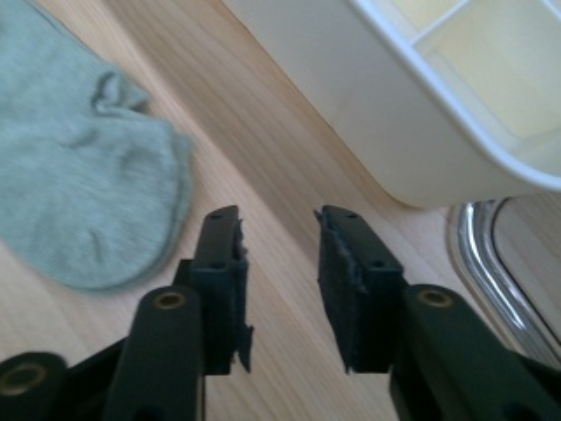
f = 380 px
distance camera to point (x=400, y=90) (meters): 0.10
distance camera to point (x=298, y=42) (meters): 0.13
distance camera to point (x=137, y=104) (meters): 0.16
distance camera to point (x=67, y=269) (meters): 0.14
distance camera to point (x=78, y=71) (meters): 0.16
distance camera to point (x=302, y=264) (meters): 0.16
